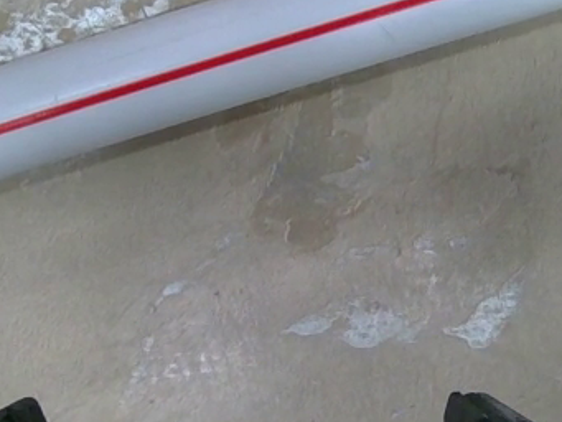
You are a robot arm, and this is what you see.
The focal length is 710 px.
Which of the point at x=211, y=89 and the point at x=551, y=234 is at the front, depth-wise? Tell me briefly.
Answer:
the point at x=211, y=89
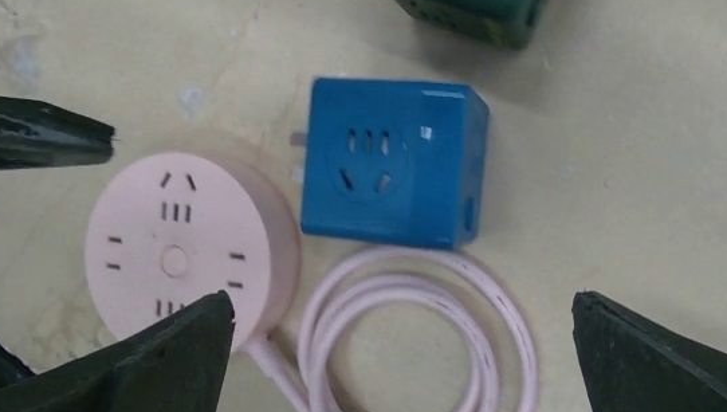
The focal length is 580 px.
Which of the point at x=156, y=4 and the point at x=480, y=255 is at the front, depth-wise? Tell me briefly.
Answer:
the point at x=480, y=255
